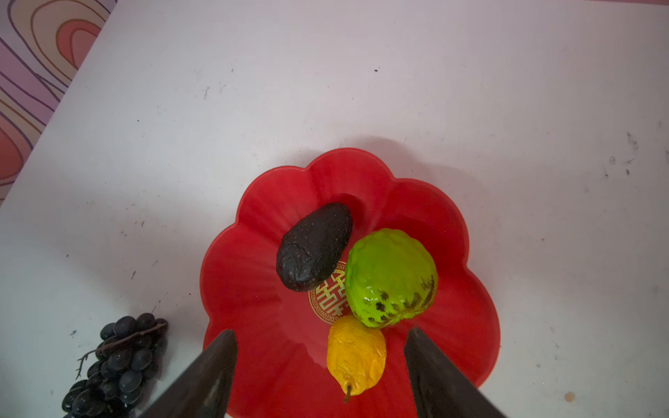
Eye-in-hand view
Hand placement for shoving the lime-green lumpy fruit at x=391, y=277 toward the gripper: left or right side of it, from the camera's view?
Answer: Right.
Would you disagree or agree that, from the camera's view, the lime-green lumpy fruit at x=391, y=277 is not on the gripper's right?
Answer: Disagree.
